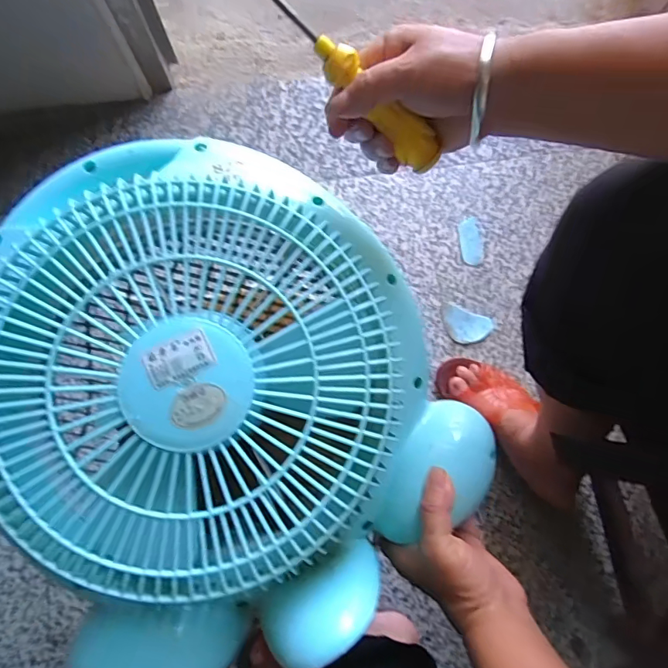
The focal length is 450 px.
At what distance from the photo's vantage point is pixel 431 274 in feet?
2.271

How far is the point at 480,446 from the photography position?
34.6 centimetres

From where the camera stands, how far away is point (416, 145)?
0.307 metres

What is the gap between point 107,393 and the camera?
258 millimetres

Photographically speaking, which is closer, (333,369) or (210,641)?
(333,369)

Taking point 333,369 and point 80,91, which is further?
point 80,91

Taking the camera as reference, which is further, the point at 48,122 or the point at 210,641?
the point at 48,122

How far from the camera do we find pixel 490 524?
62.6 centimetres

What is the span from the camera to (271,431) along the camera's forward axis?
10.59 inches

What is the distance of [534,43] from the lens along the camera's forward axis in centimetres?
26.0

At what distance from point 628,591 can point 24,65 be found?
1164mm

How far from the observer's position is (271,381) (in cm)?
27.1

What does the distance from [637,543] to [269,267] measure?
66.0 cm

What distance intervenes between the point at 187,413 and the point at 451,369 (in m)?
0.471

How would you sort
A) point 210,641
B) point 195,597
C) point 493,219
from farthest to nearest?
point 493,219 > point 210,641 > point 195,597

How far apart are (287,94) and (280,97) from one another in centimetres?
1.3

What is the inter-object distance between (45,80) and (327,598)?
858 millimetres

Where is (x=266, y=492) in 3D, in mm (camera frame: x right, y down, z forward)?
(-40, 93, 265)

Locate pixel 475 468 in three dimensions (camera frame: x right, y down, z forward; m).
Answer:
(0.106, 0.101, 0.338)

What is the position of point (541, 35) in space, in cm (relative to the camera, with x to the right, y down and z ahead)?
(11.9, -17.1, 25.8)

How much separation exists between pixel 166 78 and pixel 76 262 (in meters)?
0.594

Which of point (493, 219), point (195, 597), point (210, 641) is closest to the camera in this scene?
point (195, 597)

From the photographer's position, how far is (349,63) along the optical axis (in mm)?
282
